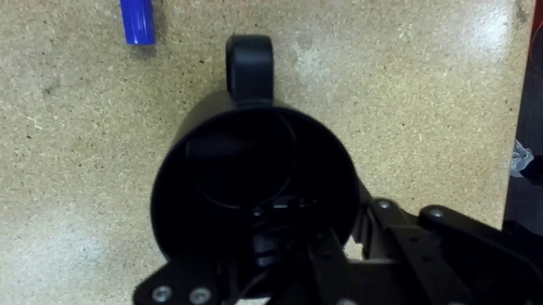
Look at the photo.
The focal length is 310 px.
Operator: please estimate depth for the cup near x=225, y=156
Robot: It's roughly 189 mm from the lens.
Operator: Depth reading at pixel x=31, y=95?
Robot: 186 mm.
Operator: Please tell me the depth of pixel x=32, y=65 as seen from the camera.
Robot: About 182 mm from the camera.
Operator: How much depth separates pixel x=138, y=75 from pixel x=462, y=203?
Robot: Looks like 70 mm.
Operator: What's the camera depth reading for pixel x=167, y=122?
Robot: I'd estimate 204 mm.
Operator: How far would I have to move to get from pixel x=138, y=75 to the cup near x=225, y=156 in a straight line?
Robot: That's roughly 74 mm.
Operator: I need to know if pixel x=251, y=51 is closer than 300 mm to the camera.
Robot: yes
